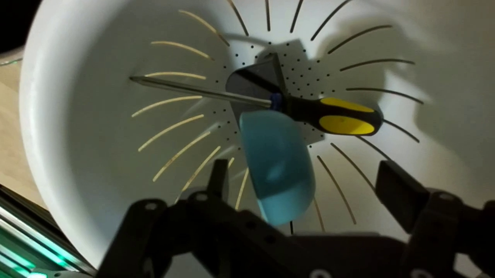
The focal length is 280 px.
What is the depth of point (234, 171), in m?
0.289
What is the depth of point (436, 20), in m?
0.152
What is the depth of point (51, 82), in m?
0.141
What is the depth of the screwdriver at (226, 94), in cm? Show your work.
Physical size: about 18.8 cm
Endpoints: (133, 76), (381, 125)
Size in pixels = sqrt((381 - 133)^2 + (125 - 76)^2) = 253 px
Depth = focal length * physical size / size in pixels = 280 * 18.8 / 253 = 20.8 cm
